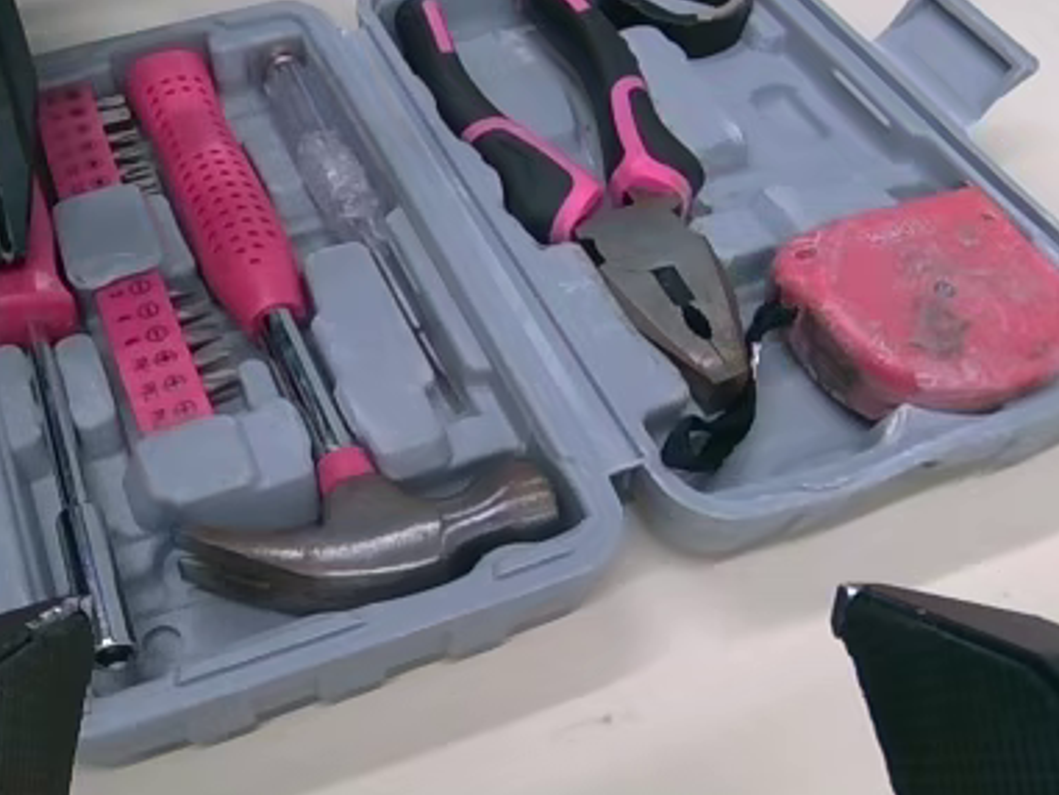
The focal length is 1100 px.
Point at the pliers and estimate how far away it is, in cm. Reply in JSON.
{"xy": [665, 276], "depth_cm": 25.4}
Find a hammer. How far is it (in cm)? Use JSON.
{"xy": [387, 540], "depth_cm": 21.4}
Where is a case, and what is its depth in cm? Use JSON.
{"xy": [813, 123], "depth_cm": 29.0}
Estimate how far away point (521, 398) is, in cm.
23.4
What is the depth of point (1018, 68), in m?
0.26
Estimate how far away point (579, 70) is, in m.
0.30
